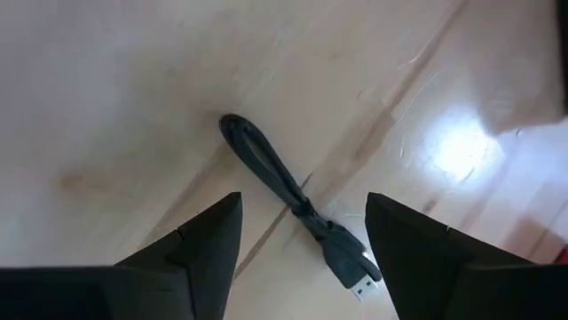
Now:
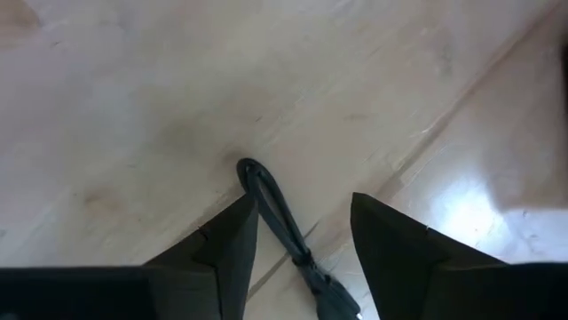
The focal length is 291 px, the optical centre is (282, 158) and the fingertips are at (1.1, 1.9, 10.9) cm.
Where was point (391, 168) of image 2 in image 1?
[382, 104]
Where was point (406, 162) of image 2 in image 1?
[396, 96]
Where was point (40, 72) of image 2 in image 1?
out of view
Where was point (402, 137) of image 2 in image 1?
[389, 70]
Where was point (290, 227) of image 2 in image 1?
[286, 179]
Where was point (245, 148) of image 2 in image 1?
[226, 102]
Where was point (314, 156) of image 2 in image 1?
[300, 102]
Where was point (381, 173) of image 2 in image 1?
[372, 111]
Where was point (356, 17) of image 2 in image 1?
out of view
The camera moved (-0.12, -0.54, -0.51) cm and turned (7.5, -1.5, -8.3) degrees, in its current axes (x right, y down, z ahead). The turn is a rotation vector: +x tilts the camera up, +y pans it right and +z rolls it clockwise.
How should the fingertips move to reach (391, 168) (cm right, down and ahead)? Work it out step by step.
Match in image 1: (382, 104)
Lens distortion: small
Without the rotation = (382, 104) rotated by (-7.5, 1.5, 8.3) degrees = (393, 158)
Disparity in y = 158 - 168 = -10 px
Pixels from centre = 158 - 158 = 0 px
Depth = (focal length * move down - pixels from centre * move ahead) / disparity = (291 * (-0.54) - 0 * (-0.51)) / (-10) = (-157.14 - 0) / (-10) = -157.14 / (-10) = 15.7 cm
Right of the camera = (x - centre x) * depth / focal length = (391 - 282) * 15.7 / 291 = 5.9 cm
Down from the camera = (y - centre y) * depth / focal length = (168 - 158) * 15.7 / 291 = 0.5 cm
Offset = (right, down, depth) - fingertips = (5.9, 0.5, 15.7) - (1.1, 1.9, 10.9) = (4.8, -1.4, 4.8) cm
If I closed now, would that point be between the fingertips? no
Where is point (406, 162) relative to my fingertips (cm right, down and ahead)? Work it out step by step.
Match in image 1: (396, 96)
Lens distortion: small
Without the rotation = (396, 96) rotated by (-7.5, 1.5, 8.3) degrees = (408, 152)
Disparity in y = 152 - 162 = -10 px
Pixels from centre = 152 - 158 = -6 px
Depth = (focal length * move down - pixels from centre * move ahead) / disparity = (291 * (-0.54) - (-6) * (-0.51)) / (-10) = (-157.14 - 3.06) / (-10) = -160.2 / (-10) = 16.0 cm
Right of the camera = (x - centre x) * depth / focal length = (406 - 282) * 16.0 / 291 = 6.8 cm
Down from the camera = (y - centre y) * depth / focal length = (162 - 158) * 16.0 / 291 = 0.2 cm
Offset = (right, down, depth) - fingertips = (6.8, 0.2, 16.0) - (1.1, 1.9, 10.9) = (5.7, -1.7, 5.1) cm
If I closed now, would that point be between the fingertips? no
